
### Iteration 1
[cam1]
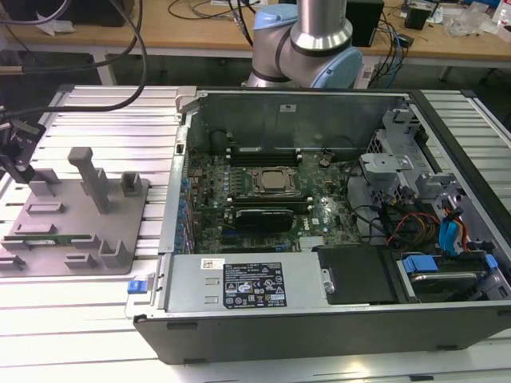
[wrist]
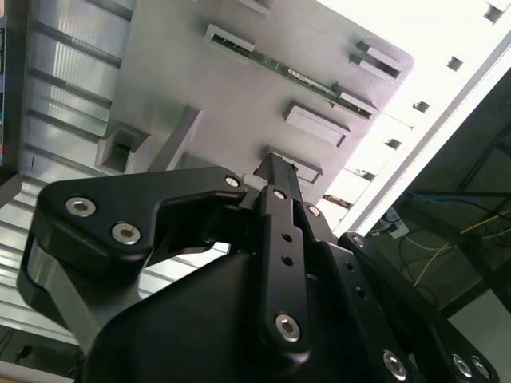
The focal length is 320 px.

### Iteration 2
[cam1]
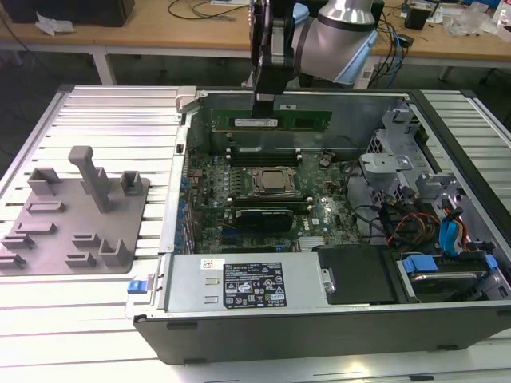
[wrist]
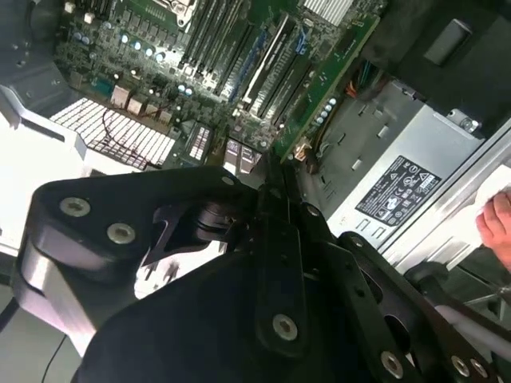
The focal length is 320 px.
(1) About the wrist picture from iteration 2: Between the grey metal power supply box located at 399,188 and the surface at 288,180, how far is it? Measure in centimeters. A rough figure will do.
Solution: 18 cm.
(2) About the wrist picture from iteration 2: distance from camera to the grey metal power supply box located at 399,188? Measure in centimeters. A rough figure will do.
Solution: 29 cm.
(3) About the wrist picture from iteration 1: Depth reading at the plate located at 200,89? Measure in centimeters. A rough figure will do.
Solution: 27 cm.
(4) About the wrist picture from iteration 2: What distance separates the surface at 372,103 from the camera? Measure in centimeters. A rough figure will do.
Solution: 32 cm.
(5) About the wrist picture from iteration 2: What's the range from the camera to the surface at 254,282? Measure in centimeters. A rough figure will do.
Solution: 8 cm.
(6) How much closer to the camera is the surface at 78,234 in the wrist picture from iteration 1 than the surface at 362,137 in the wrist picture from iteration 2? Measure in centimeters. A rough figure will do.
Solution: 25 cm.
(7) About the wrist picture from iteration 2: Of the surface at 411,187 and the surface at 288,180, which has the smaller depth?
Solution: The surface at 288,180.
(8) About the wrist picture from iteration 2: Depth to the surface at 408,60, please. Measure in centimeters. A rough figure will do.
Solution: 26 cm.
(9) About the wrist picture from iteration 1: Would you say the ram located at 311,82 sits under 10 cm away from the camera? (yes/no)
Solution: No.
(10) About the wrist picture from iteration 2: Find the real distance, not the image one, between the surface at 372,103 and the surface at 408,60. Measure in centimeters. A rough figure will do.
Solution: 7 cm.
